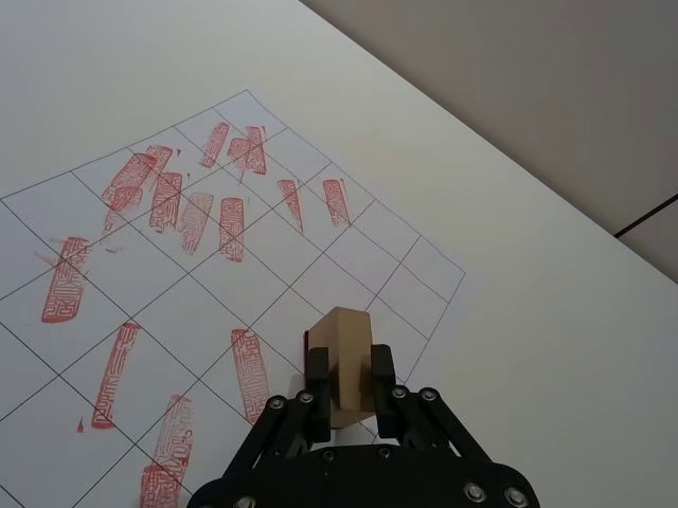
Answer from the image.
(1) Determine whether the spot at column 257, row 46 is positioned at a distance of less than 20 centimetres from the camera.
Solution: no
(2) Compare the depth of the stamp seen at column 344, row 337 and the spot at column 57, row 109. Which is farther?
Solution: spot at column 57, row 109
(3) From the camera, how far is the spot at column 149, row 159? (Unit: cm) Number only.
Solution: 23.0
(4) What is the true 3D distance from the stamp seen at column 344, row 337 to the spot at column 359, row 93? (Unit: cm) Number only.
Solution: 23.7
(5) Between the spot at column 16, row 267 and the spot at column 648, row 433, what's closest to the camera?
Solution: spot at column 16, row 267
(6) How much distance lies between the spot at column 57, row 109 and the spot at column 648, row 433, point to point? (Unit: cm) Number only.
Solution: 41.3
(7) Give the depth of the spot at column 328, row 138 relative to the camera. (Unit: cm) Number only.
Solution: 29.7
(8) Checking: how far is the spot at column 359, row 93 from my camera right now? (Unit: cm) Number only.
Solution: 34.1
